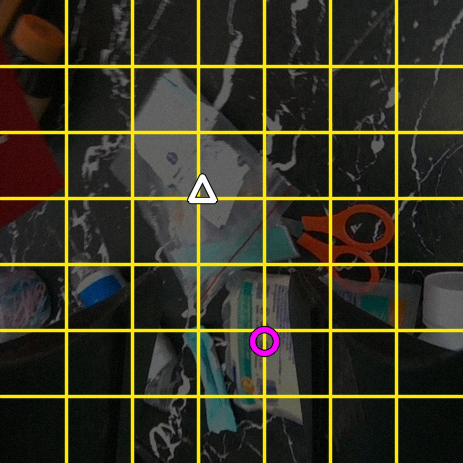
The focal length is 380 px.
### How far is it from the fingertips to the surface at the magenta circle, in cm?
7.9 cm.

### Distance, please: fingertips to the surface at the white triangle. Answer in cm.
Distance is 7.3 cm.

